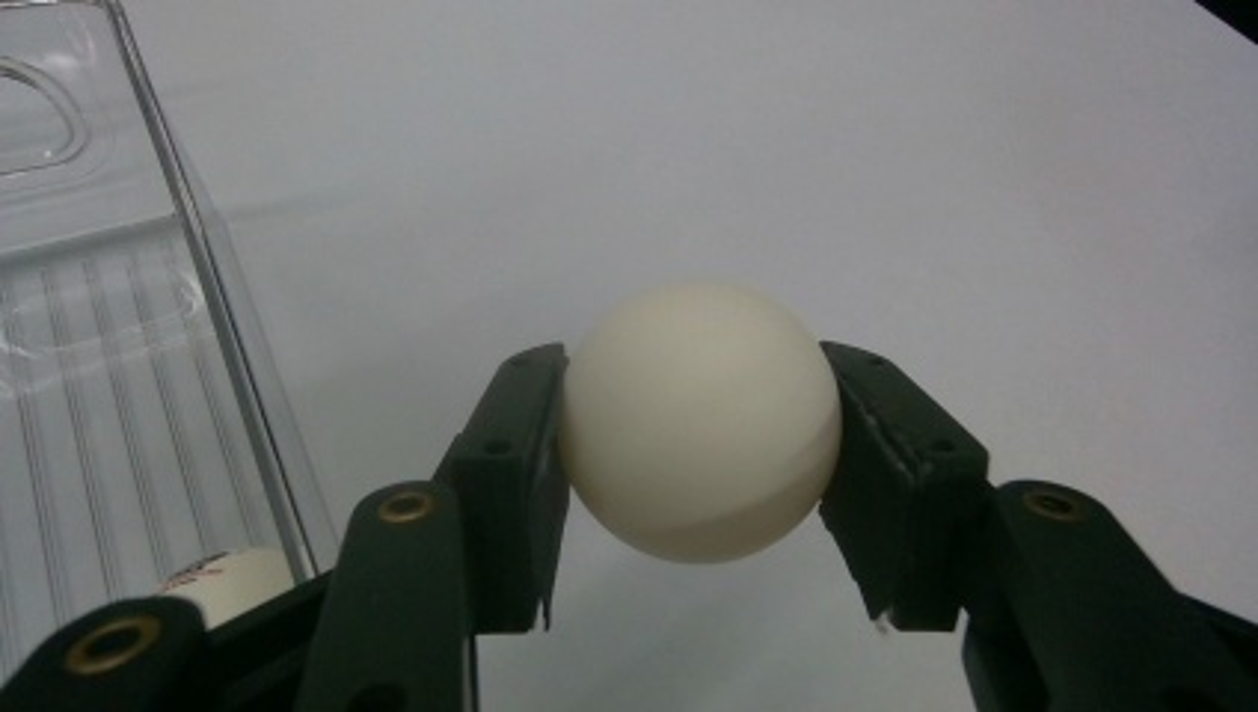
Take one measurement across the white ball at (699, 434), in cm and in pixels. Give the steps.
Real span: about 3.4 cm
Edges: (685, 287), (712, 558)
Apparent span = sqrt((712 - 685)^2 + (558 - 287)^2) = 272 px
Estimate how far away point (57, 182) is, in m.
0.203
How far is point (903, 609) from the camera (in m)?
0.066
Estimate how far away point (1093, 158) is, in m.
0.317
